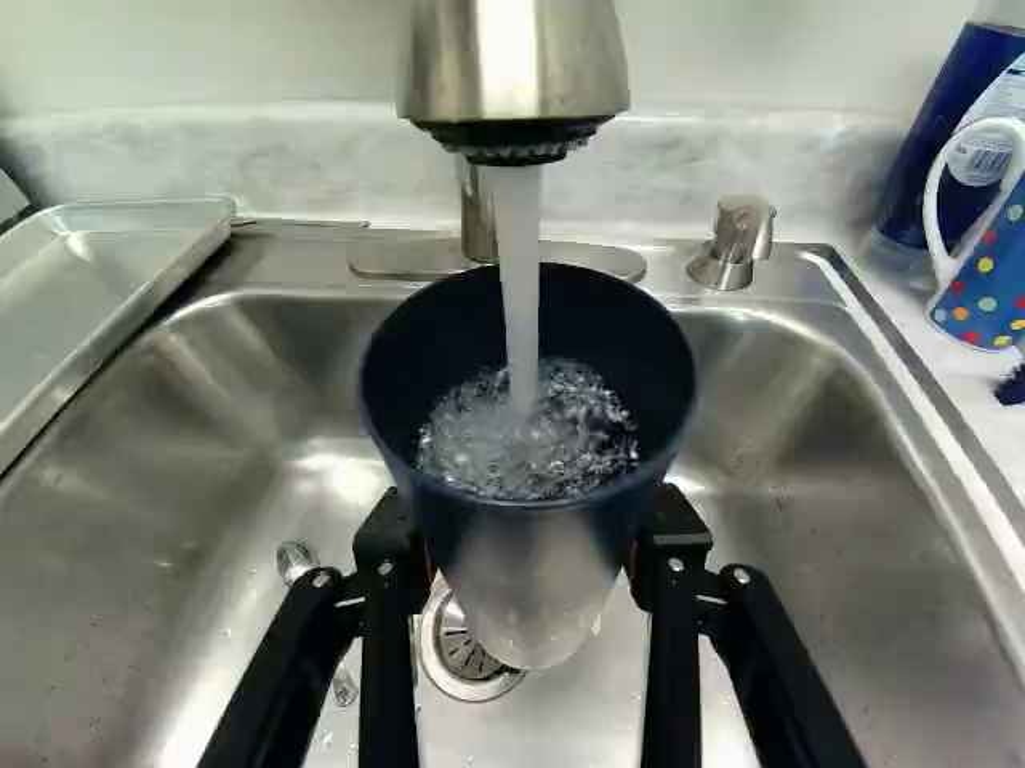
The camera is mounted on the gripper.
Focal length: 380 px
(1) If you slide a card upward over the picture from the bottom, which of the tap or the drain disappears sooner?
1. the tap
2. the drain
Solution: 2
(2) Which side of the tap, right or left from the camera's view, can a gripper come in from sideways with no risk of bumping the drain?
1. left
2. right
Solution: 2
(3) Would a hand coming straight in from the right edge of the frame pass the tap's horizontal position before reaching the drain's?
1. no
2. yes
Solution: 2
